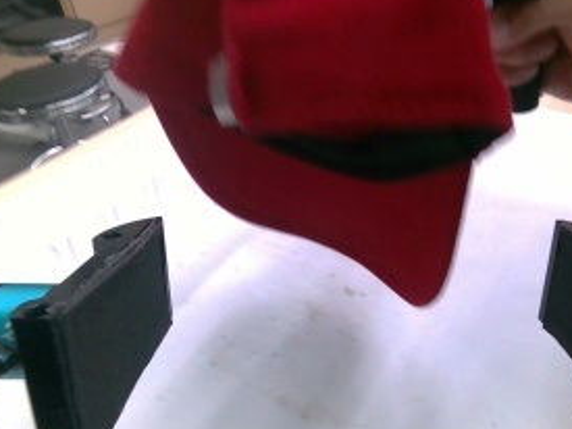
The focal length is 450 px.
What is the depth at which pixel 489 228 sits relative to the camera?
0.378 metres

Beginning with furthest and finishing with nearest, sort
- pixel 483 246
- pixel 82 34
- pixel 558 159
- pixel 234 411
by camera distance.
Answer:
pixel 82 34
pixel 558 159
pixel 483 246
pixel 234 411

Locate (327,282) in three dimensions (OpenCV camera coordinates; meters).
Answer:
(0.032, 0.051, 0.342)

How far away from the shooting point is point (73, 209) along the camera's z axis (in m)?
0.440

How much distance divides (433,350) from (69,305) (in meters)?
0.267

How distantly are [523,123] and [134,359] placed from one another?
1.778ft

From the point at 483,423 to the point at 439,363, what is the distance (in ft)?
0.141

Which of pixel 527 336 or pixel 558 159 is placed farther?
pixel 558 159

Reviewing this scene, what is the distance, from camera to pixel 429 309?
1.037 feet

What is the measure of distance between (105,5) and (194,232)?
2853 millimetres

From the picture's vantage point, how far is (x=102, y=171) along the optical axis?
0.487 meters

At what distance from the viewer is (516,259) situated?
1.141 feet

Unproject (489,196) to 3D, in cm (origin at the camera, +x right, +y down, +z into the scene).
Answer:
(19.0, -1.6, 41.0)

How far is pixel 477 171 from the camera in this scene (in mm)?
442

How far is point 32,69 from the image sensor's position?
1378mm

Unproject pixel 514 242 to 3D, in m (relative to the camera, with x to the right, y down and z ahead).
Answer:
(0.189, 0.023, 0.361)

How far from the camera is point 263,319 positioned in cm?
32.0

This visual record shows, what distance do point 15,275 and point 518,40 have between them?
395 mm

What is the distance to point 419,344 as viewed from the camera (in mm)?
294

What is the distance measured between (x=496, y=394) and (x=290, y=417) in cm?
12.4

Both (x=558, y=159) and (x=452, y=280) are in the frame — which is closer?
(x=452, y=280)

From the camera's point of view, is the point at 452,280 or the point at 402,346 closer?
the point at 402,346

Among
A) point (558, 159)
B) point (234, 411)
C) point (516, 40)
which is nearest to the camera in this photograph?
point (516, 40)
